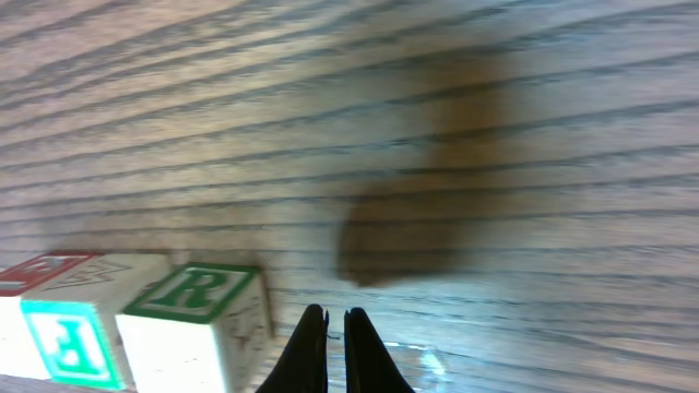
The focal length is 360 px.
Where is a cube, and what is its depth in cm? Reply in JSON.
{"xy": [194, 322], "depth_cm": 9.4}
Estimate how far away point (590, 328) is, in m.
0.095
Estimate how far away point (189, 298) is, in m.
0.104
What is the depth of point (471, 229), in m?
0.095
